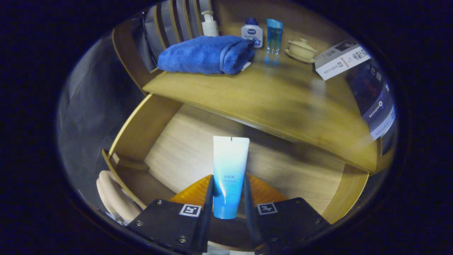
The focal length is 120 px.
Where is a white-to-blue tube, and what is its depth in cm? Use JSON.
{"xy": [229, 169], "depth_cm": 12.5}
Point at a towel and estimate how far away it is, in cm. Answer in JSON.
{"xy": [205, 55], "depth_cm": 13.8}
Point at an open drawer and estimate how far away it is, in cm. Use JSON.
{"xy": [169, 149], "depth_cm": 28.0}
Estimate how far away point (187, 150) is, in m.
0.272
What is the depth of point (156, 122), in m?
0.253
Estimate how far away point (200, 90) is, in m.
0.162
